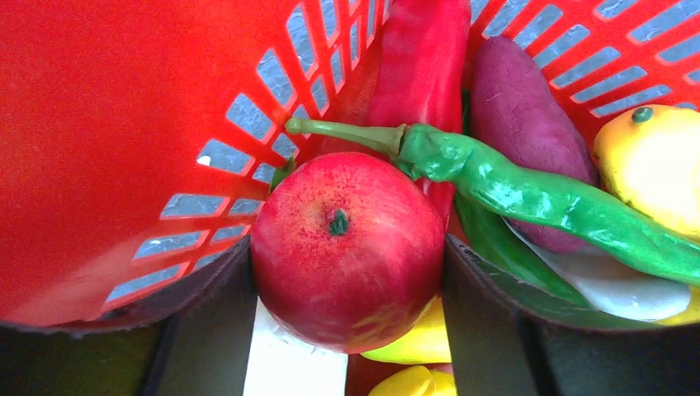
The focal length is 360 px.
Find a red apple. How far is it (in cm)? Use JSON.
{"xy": [347, 248], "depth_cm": 11.0}
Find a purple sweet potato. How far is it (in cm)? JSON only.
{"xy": [528, 115], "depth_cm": 15.9}
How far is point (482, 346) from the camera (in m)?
0.098
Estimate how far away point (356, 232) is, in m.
0.111
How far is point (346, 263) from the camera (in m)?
0.110
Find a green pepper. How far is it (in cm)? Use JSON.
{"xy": [537, 194], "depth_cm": 14.2}
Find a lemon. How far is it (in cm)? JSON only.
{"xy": [652, 165], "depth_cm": 13.8}
